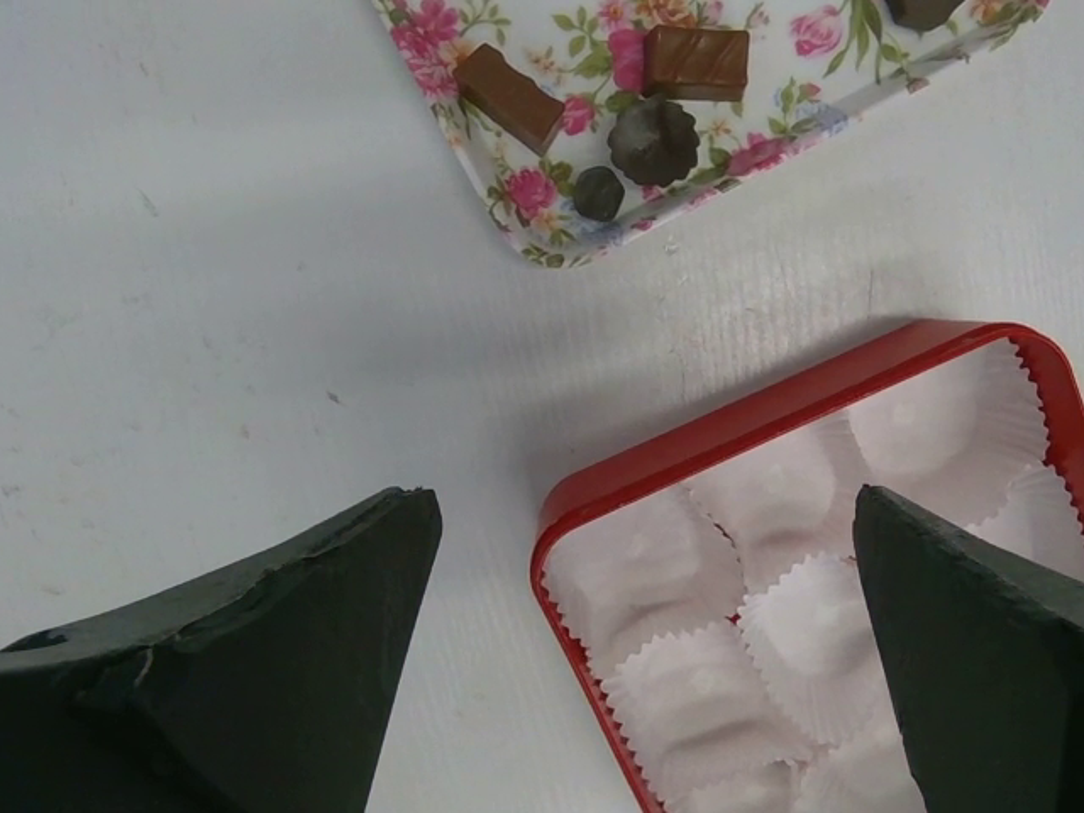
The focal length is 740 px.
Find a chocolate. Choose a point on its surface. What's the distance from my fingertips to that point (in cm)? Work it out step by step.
Where the fingertips would meet: pixel (639, 504), depth ≈ 14.9 cm
Chocolate: pixel (500, 92), depth ≈ 23.9 cm
Forward = object depth - fingertip depth = 23.9 - 14.9 = 9.0 cm
Right of the fingertips ≈ -4.6 cm
Down from the fingertips ≈ -12.3 cm
Distance = sqrt(forward^2 + right^2 + down^2) = sqrt(9.0^2 + (-4.6)^2 + (-12.3)^2) = 15.9 cm
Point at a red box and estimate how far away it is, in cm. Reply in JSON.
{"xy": [929, 342], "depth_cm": 24.0}
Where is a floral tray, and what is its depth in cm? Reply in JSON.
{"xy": [839, 58], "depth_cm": 26.1}
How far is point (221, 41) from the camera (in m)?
0.248
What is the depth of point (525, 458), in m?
0.278
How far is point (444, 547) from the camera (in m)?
0.281
